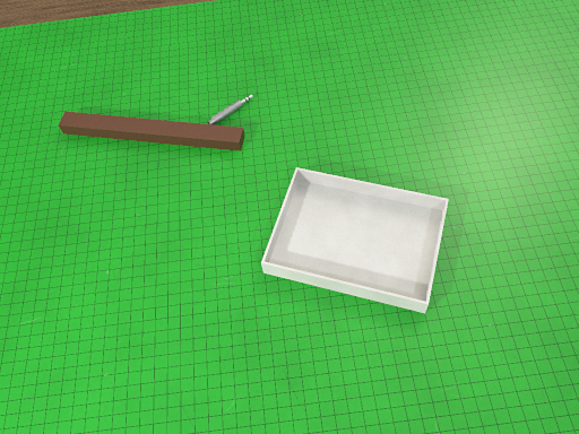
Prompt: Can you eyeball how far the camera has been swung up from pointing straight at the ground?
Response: 32 deg

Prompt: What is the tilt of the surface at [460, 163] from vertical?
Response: 90 deg

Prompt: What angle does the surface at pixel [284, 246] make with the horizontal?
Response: 0 deg

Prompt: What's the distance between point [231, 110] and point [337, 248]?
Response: 169mm

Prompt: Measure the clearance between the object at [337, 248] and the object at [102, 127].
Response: 59mm

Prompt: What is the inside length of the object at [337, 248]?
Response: 119mm

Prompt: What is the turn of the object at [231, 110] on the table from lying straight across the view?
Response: 40 deg

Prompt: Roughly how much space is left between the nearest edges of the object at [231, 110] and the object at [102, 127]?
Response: 6mm

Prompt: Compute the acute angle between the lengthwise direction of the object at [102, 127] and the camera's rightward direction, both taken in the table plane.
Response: 10 deg

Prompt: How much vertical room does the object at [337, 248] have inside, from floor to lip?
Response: 15mm

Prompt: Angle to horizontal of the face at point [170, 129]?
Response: 1 deg

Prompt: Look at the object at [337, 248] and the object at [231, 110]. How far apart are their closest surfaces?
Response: 94mm

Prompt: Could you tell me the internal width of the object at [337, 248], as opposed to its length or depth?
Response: 87mm

